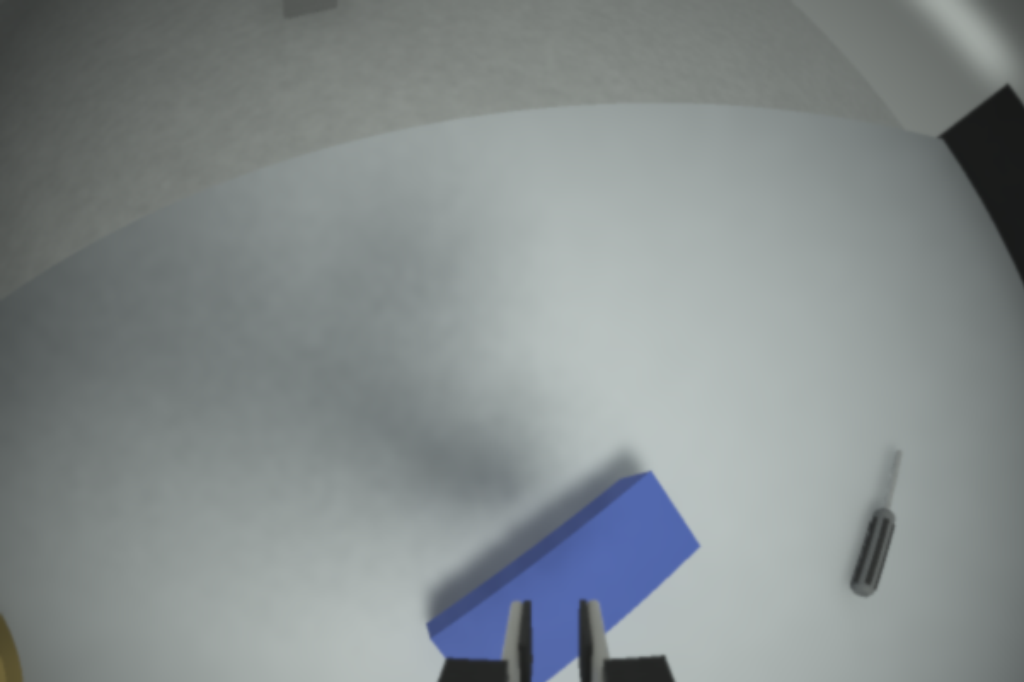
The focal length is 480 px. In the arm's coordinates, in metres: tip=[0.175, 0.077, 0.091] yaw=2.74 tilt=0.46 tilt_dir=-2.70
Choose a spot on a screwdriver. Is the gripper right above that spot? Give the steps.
Screwdriver: at (876, 541)
Where the gripper would land: (509, 602)
Error right in the picture ≈ 0.288 m
Error up in the picture ≈ 0.005 m
Picture right, in the arm's axes = (cos(yaw), sin(yaw)) = (cos(2.74), sin(2.74)) = (-0.920, 0.391)
Picture up, in the arm's axes = (-sin(yaw), cos(yaw)) = (-0.391, -0.920)
Move = error right × picture right + error up × picture up = 0.288 × (-0.920, 0.391) + 0.005 × (-0.391, -0.920) = (-0.267, 0.108) m
Target = tip + move = (0.175, 0.077) + (-0.267, 0.108) = (-0.092, 0.185) m
Length of the move = √((-0.267)² + 0.108²) = 0.288 m
Lined up (within 0.02 m)? 0.288 ≥ 0.02, so no
